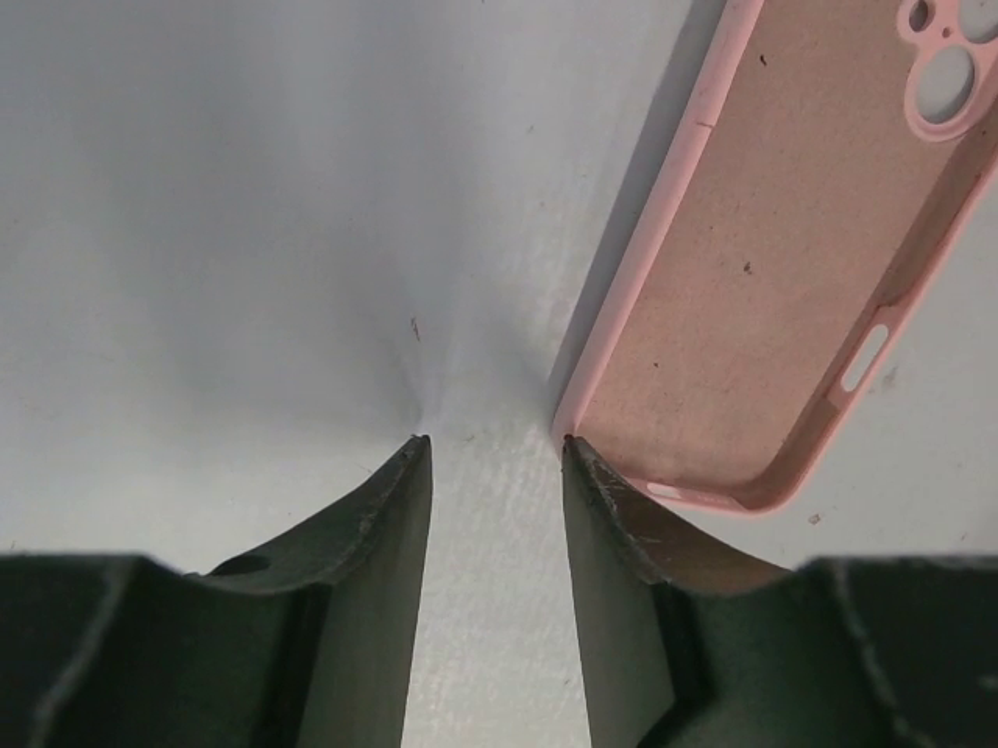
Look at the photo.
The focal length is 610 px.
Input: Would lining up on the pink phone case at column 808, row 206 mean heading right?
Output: yes
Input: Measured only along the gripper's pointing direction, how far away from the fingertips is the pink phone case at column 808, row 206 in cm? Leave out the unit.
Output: 4.1
